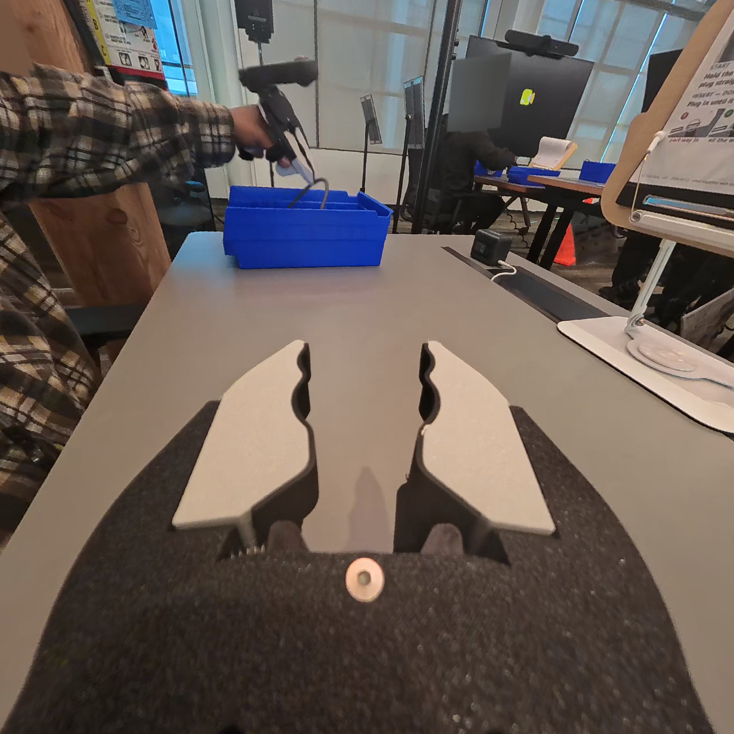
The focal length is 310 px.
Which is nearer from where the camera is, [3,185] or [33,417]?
[33,417]

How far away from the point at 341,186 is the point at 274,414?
18.169 ft

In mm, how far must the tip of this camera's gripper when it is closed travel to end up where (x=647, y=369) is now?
422

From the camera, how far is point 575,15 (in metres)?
4.325

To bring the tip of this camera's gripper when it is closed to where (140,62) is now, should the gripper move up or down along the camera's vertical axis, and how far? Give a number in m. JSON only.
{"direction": "up", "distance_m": 0.555}

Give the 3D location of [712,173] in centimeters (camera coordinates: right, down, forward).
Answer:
(35.4, -19.8, 31.5)

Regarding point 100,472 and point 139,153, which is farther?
point 139,153

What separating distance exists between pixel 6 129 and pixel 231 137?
0.929ft

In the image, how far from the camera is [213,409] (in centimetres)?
8.8

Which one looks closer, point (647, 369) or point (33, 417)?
point (33, 417)

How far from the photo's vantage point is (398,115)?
4546 millimetres

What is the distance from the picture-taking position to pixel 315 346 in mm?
371

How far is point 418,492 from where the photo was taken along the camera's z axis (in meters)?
0.077

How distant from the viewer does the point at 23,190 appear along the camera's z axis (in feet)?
1.224

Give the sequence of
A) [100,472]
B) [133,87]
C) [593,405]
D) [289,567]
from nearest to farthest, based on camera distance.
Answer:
[289,567] → [100,472] → [593,405] → [133,87]

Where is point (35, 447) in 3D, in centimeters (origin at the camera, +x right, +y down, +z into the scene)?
(-26.8, 6.5, 25.0)

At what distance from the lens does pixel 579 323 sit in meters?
0.475

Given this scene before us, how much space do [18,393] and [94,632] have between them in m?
0.315

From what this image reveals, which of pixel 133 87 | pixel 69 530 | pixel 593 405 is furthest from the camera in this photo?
pixel 133 87

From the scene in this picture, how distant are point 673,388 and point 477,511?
440 mm

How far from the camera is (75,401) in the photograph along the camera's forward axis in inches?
11.87

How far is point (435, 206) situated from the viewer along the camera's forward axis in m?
2.407

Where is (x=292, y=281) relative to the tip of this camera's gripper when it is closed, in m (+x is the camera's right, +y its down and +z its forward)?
(-0.126, -0.136, 0.379)

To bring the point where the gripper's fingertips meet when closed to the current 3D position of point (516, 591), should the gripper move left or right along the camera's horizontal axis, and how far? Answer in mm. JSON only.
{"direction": "right", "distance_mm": 23}

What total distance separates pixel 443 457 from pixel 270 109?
645 mm

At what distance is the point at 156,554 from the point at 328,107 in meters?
5.593

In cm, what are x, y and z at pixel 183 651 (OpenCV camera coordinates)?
(-2.5, 3.8, 4.1)
